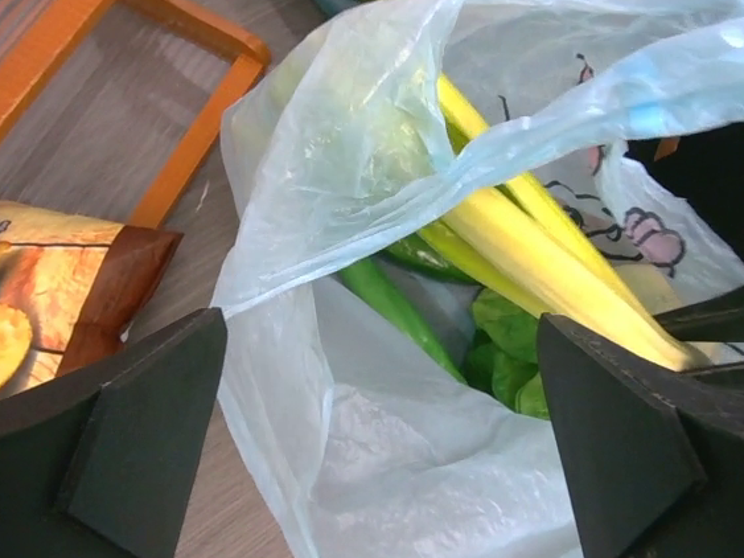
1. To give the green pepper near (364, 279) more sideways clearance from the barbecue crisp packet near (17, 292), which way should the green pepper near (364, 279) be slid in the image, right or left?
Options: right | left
right
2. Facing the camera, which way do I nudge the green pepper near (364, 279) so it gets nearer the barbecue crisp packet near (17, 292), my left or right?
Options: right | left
right
